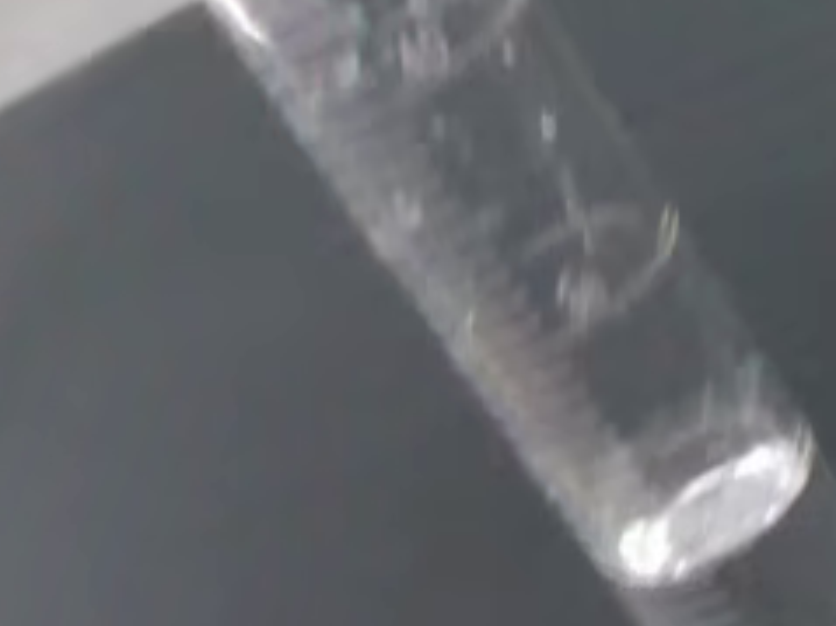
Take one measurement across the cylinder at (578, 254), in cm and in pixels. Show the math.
True span ≈ 2.5 cm
Opposite edges: (446, 345), (663, 197)
Apparent span = √((663 - 446)² + (345 - 197)²) = 263 px
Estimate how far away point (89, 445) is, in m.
0.557
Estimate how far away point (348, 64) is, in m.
0.187
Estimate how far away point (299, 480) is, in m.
0.463
